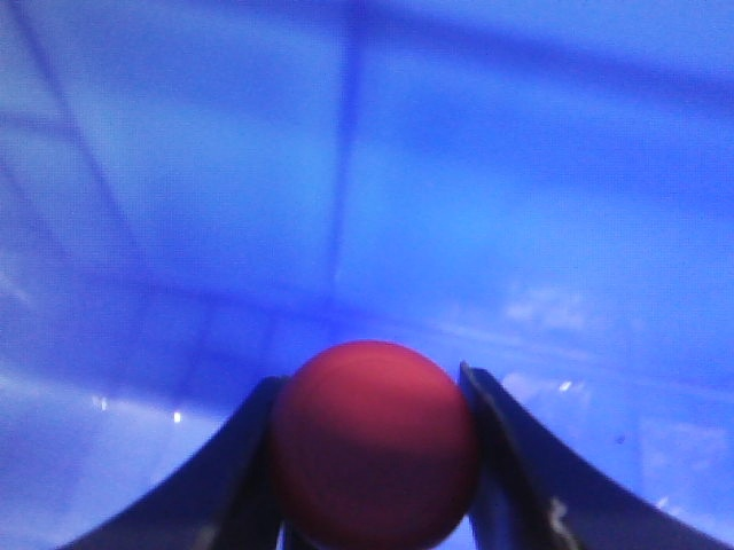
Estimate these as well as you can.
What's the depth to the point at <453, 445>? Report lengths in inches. 3.8
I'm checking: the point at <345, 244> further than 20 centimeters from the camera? No
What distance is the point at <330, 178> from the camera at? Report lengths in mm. 138
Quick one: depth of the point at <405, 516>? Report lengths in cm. 9.0
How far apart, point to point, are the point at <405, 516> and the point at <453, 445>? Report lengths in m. 0.014
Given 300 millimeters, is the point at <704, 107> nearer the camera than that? Yes
